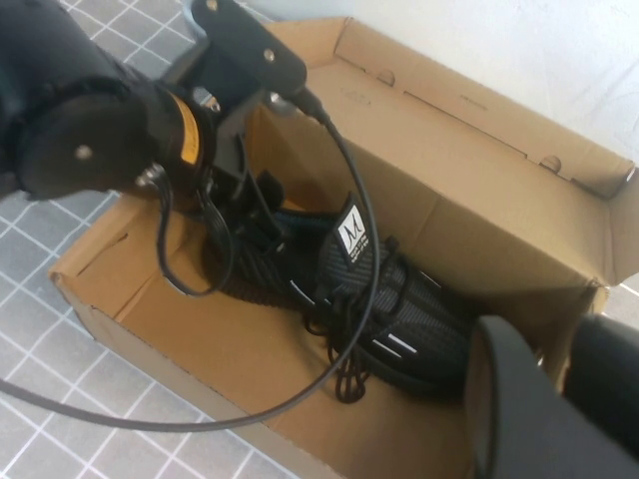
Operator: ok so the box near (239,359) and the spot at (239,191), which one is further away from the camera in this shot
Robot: box near (239,359)
